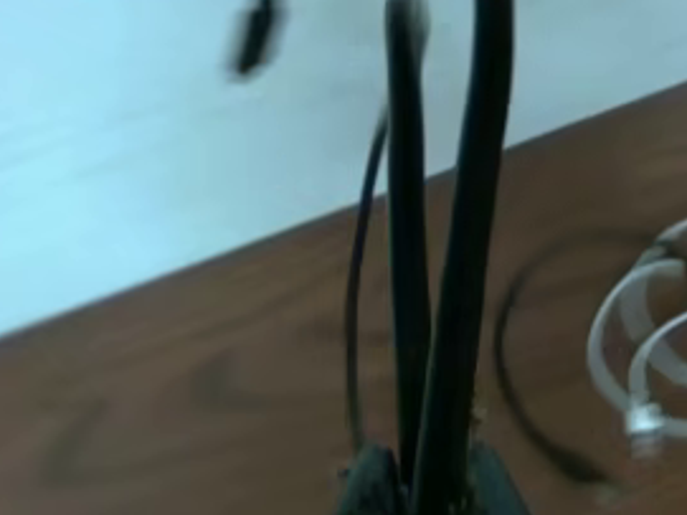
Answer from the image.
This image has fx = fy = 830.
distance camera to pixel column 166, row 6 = 36 centimeters
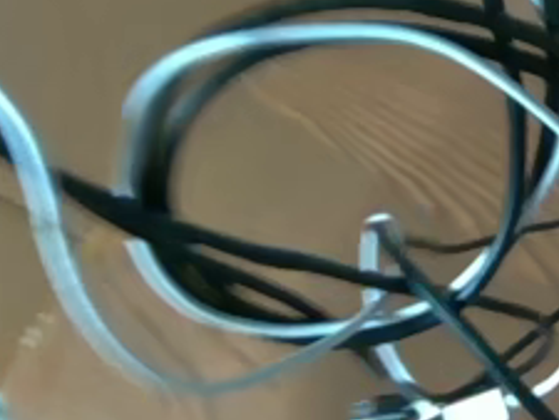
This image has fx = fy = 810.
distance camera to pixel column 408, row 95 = 70 centimeters
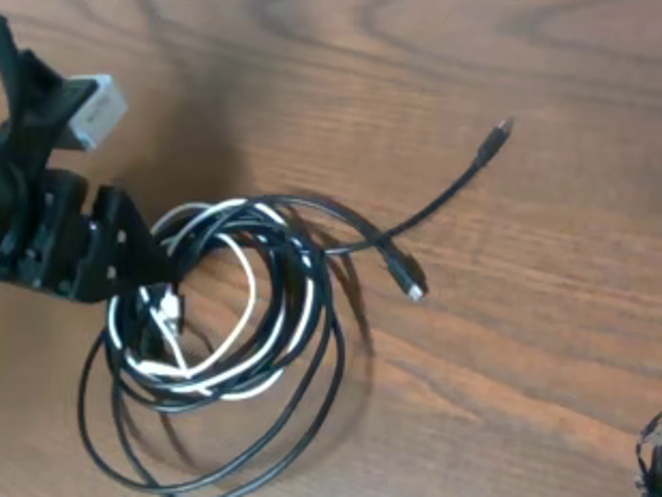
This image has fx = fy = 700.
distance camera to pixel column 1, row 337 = 49 centimeters
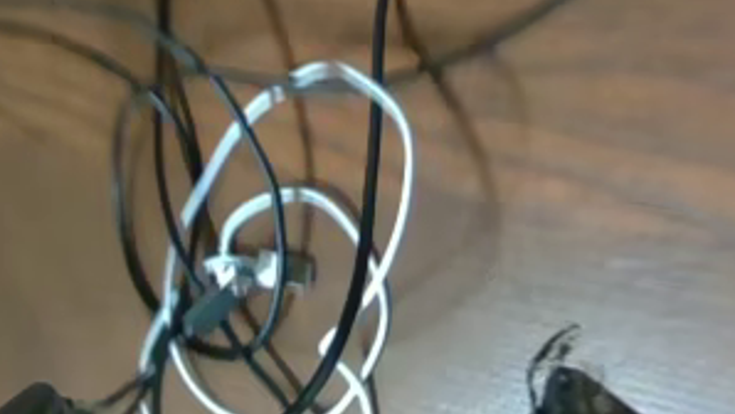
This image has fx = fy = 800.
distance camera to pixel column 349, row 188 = 34 centimeters
